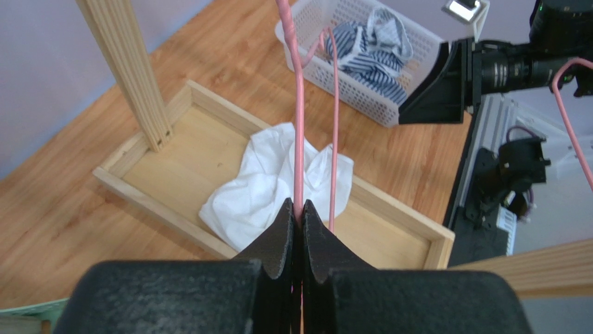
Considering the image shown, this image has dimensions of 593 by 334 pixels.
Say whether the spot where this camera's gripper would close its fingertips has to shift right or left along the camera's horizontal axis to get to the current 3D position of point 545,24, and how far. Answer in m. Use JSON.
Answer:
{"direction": "right", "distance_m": 0.264}

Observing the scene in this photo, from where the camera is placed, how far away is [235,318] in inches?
1.20

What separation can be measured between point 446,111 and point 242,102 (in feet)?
1.30

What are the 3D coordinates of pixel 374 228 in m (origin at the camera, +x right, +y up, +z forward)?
(0.138, -0.110, 0.563)

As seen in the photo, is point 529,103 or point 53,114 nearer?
point 53,114

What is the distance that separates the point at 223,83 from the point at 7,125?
358 millimetres

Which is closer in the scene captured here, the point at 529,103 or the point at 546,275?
the point at 546,275

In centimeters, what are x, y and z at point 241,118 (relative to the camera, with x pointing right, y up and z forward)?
(-11.1, 9.6, 56.0)

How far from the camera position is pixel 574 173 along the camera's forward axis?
0.50 metres

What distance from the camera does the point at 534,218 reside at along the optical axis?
651 mm

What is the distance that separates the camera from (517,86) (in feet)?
1.23

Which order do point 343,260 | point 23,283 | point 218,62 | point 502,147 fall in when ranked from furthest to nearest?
point 218,62 → point 502,147 → point 23,283 → point 343,260

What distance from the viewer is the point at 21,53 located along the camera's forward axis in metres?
0.42

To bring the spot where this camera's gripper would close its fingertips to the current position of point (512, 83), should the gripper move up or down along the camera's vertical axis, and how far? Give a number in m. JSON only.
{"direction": "up", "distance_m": 0.128}

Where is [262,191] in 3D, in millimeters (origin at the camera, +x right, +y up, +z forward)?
(-67, -38, 531)

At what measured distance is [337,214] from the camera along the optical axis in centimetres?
53.7

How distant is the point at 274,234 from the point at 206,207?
0.41 meters

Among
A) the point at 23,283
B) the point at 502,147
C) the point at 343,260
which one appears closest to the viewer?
the point at 343,260

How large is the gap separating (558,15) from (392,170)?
1.219 feet

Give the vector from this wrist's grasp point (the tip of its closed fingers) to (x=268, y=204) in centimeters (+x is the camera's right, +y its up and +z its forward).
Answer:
(-5.5, -4.2, 37.5)

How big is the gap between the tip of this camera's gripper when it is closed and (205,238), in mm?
345

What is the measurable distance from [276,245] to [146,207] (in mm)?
428

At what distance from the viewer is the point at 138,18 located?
0.57m

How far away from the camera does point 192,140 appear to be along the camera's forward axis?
56.4 cm

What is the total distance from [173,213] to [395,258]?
1.279 ft

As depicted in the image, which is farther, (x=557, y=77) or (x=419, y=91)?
(x=419, y=91)

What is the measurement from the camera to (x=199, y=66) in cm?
64.7
